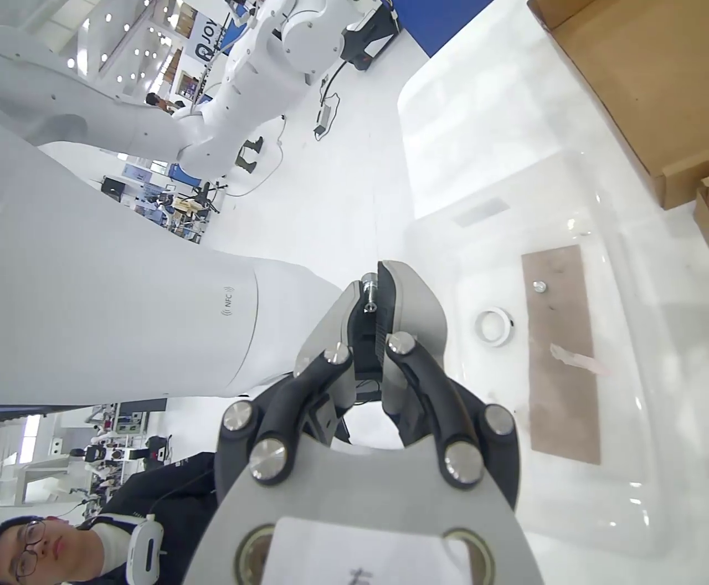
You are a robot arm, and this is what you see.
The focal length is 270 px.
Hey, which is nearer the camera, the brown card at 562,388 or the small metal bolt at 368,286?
small metal bolt
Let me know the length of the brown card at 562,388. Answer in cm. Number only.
21.6
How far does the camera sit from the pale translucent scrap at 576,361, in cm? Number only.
26.1
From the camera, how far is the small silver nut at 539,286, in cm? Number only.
30.0
